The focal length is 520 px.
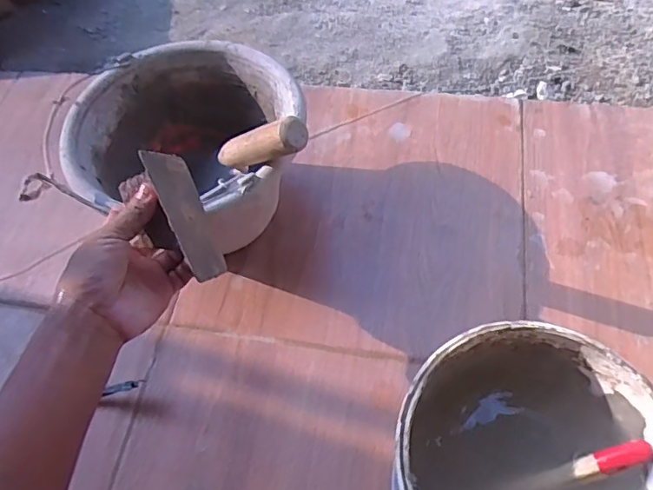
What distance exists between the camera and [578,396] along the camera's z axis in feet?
1.355

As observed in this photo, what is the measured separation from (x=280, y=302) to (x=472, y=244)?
0.236 meters

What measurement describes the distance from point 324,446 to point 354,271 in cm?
19.7

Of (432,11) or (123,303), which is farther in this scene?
(432,11)

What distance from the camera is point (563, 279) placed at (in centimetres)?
58.9

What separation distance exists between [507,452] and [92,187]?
0.452 metres

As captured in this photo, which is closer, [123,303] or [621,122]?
[123,303]

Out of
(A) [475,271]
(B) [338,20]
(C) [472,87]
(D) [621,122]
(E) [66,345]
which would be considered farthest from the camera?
(B) [338,20]

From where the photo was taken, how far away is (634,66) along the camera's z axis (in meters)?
0.782

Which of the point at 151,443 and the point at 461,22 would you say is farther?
the point at 461,22

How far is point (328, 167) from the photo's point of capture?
67.6cm

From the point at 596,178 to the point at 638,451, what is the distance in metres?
0.376

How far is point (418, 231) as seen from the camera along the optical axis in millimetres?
632

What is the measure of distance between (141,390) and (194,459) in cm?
9.0

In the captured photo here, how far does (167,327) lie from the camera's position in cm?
59.4

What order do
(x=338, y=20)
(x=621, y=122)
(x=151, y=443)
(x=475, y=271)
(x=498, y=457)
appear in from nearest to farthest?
(x=498, y=457)
(x=151, y=443)
(x=475, y=271)
(x=621, y=122)
(x=338, y=20)

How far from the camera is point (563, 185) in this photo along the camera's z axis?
25.39 inches

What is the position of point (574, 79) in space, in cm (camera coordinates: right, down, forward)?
(37.3, -24.9, 78.7)

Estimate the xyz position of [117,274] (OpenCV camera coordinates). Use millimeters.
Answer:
(-151, 22, 379)

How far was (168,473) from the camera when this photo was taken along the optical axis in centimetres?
52.3

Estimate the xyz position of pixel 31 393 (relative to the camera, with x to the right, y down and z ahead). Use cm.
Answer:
(-18.6, 9.3, 33.1)

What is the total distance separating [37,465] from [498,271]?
0.476 meters

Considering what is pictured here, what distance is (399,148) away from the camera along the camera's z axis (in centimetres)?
69.3
